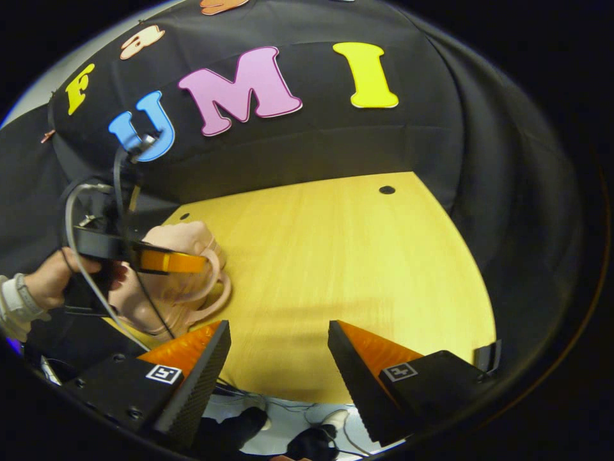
Prompt: I'd like to know which is nearer the camera: the spot at (181, 219) or the spot at (217, 121).
Response: spot at (217, 121)

Prompt: Which one is less deep in the scene, the spot at (361, 232) or the spot at (153, 162)?
Response: spot at (361, 232)

Prompt: distance from camera to the spot at (163, 361)? [cm] Digits only.
Response: 6.5

Prompt: How far does the camera sit from the spot at (256, 111)? [cm] Digits only.
Response: 54.3

Prompt: the depth at the spot at (375, 166)? [cm] Digits only.
Response: 70.1

